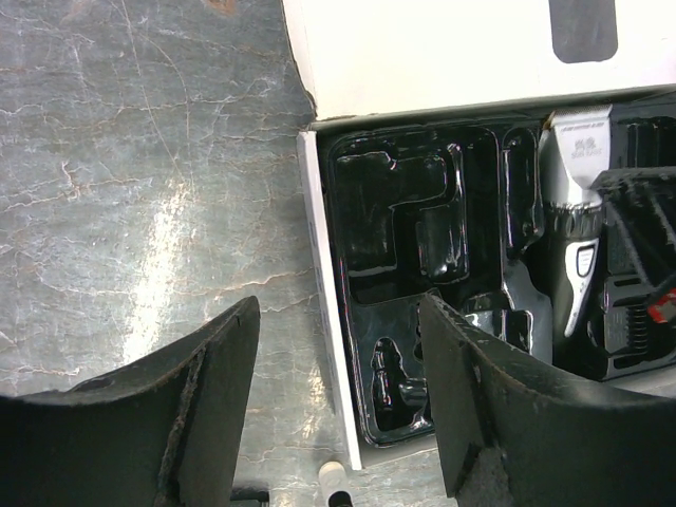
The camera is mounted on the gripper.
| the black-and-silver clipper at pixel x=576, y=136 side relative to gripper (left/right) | Right |
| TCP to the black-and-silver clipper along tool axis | 134 mm |
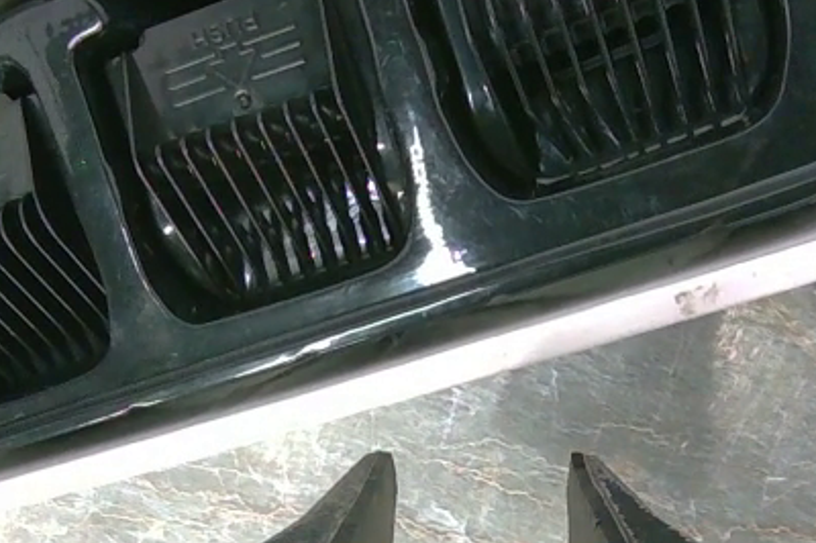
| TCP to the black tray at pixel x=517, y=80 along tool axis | 34 mm |
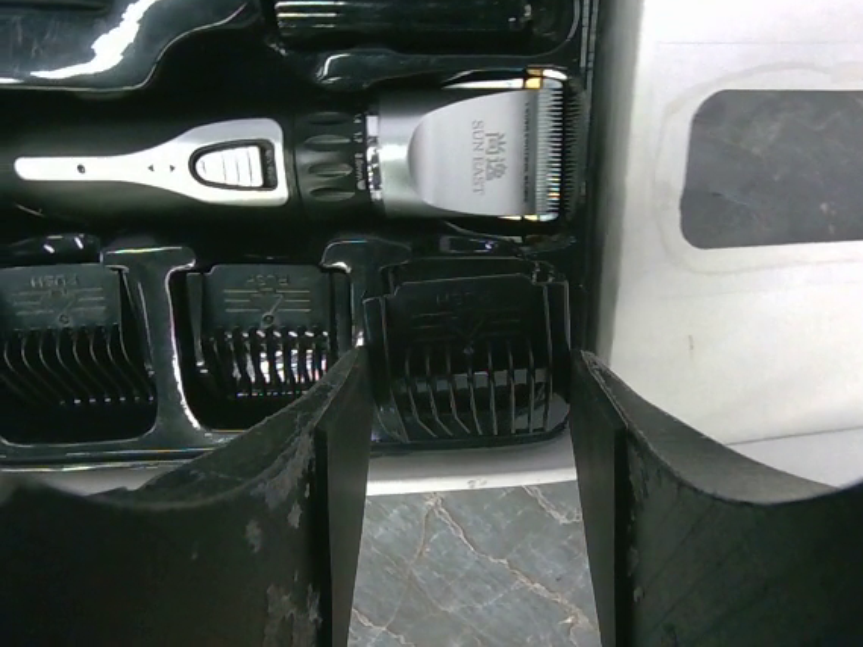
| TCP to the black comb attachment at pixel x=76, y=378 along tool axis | 17 mm |
